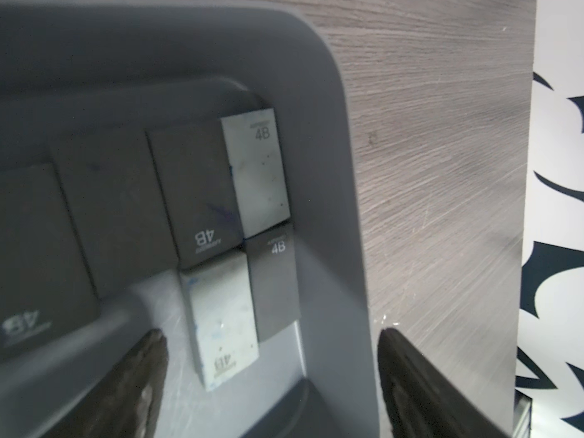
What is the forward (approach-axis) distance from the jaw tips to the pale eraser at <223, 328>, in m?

0.008 meters.

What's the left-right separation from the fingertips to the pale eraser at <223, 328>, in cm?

1.6 centimeters to the left.

